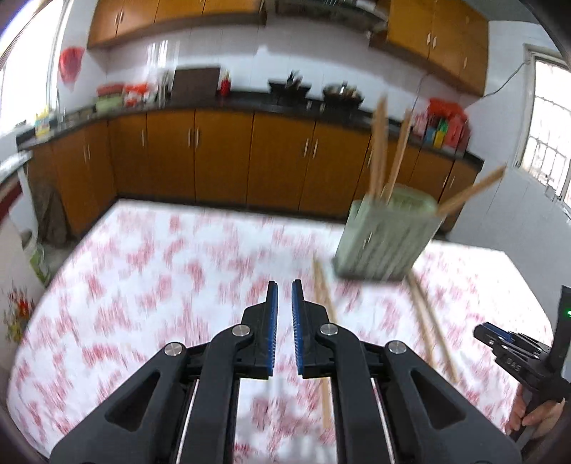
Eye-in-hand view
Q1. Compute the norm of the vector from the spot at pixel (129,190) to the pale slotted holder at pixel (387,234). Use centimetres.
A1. 185.4 centimetres

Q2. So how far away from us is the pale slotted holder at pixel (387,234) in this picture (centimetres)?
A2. 27.0 centimetres

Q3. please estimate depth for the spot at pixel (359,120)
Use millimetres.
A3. 1329 millimetres

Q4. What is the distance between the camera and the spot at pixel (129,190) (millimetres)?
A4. 1438 millimetres

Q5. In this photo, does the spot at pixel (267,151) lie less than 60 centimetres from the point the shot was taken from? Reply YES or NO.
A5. NO

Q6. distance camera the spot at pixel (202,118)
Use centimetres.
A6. 117.4 centimetres

